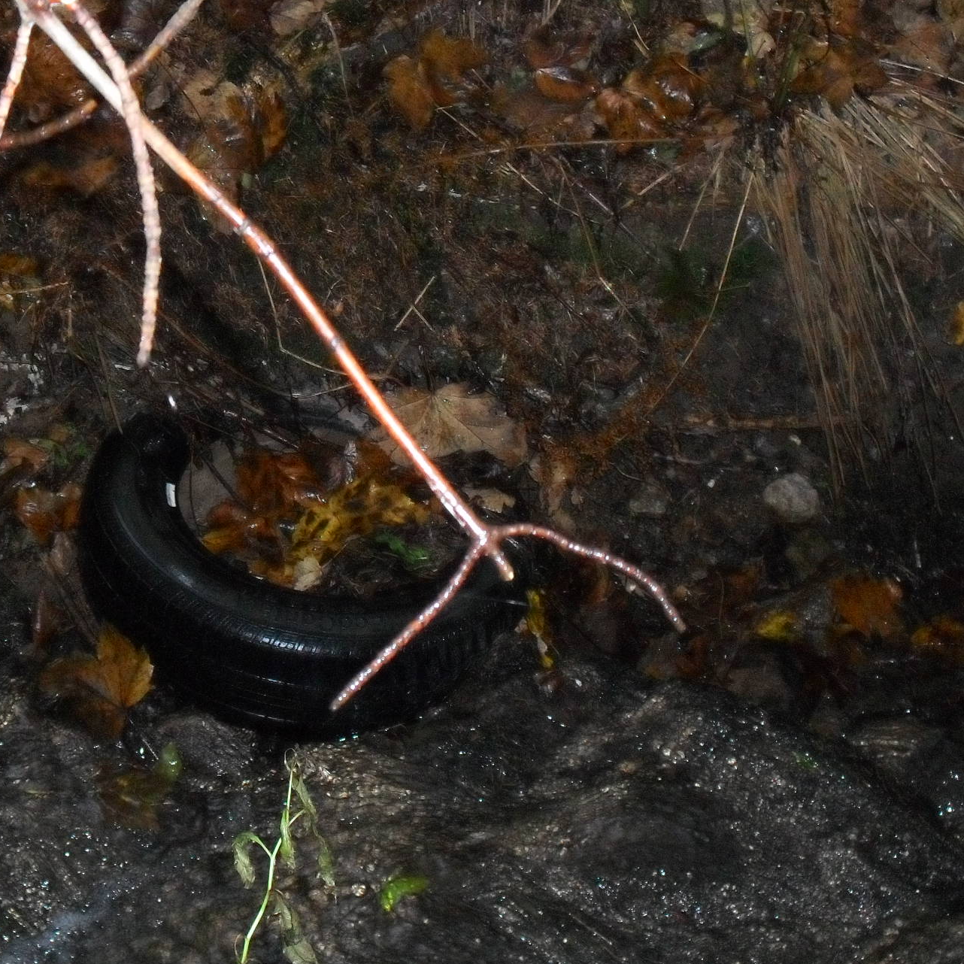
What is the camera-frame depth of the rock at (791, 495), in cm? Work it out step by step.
Edges: (762, 498), (819, 498)
True size across the view ≈ 7.8 cm
Apparent size = 819 - 762 = 57 px
Focal length ≈ 2530 px
Depth = focal length * true size / apparent size = 2530 * 7.8 / 57 = 346.2 cm
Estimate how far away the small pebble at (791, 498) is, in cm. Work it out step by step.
Edges: (762, 498), (819, 498)
True size across the view ≈ 7.8 cm
Apparent size = 819 - 762 = 57 px
Depth = focal length * true size / apparent size = 2530 * 7.8 / 57 = 346.2 cm
